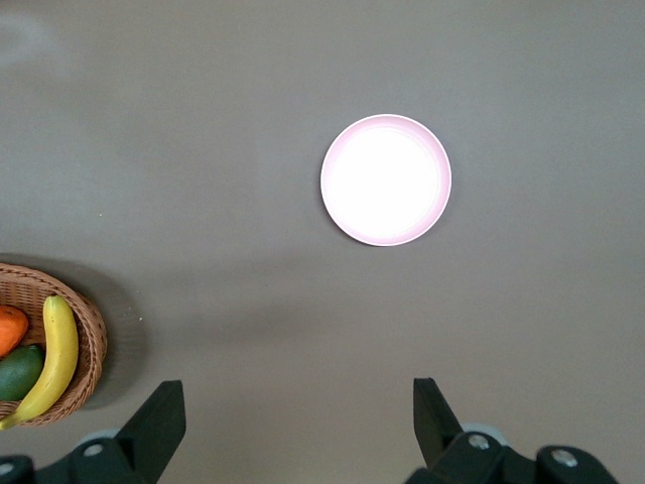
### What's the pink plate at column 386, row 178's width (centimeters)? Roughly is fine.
19 centimeters

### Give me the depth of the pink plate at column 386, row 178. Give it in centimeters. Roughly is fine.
It's about 60 centimeters away.

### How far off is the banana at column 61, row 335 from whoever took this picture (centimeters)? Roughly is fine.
The banana at column 61, row 335 sits about 58 centimeters away.

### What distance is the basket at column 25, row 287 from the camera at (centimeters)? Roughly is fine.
Estimated at 61 centimeters.

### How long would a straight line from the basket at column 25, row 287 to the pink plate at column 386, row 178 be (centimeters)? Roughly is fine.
Just about 59 centimeters.

